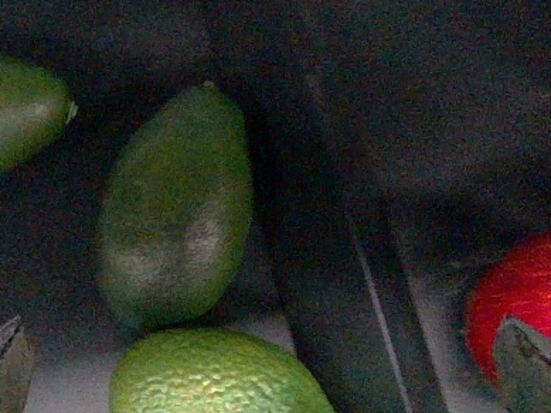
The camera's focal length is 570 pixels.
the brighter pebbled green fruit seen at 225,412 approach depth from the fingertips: 4.5 centimeters
